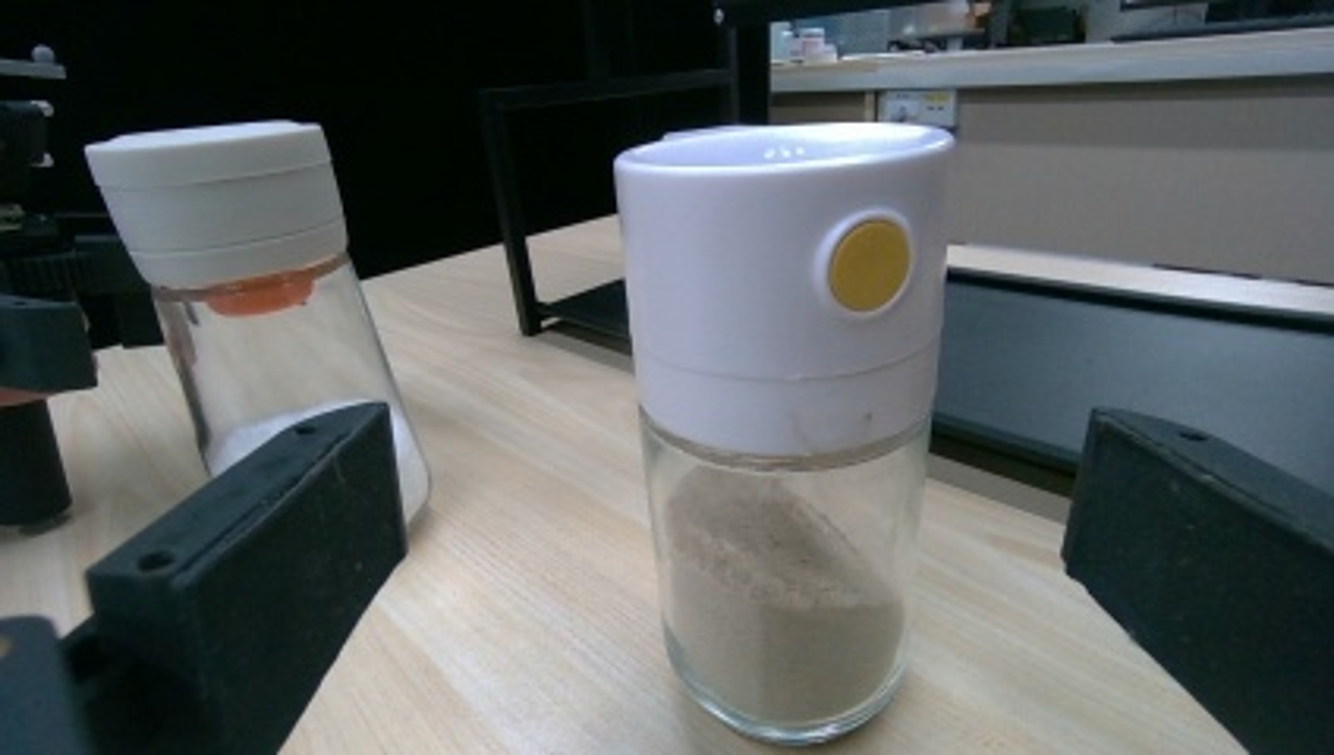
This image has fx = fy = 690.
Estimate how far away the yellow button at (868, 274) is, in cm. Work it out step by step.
Actual size ≈ 1.4 cm
Edges: (868, 221), (868, 309)
Apparent size = 309 − 221 = 88 px
Depth = focal length × actual size / apparent size = 690 × 1.4 / 88 = 11.0 cm
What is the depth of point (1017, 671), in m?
0.17
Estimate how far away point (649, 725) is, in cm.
16.4
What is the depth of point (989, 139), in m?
1.52
